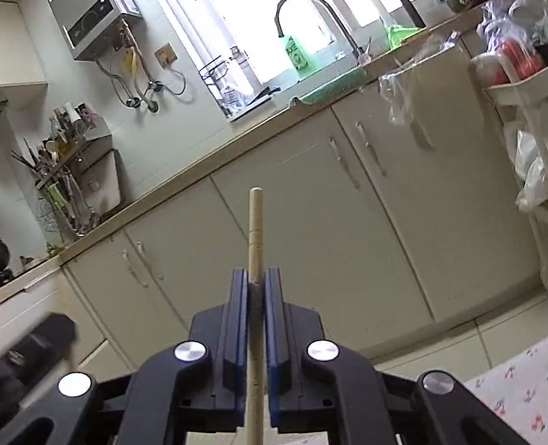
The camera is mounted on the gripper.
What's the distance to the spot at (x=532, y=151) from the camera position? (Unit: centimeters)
57.8 centimeters
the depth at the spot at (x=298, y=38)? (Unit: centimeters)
136.1 centimeters
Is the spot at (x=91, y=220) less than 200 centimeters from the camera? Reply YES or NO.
YES
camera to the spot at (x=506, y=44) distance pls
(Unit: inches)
20.9 inches
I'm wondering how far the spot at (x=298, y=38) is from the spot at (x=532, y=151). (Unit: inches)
42.3 inches
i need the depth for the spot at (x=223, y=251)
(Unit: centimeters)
104.6 centimeters
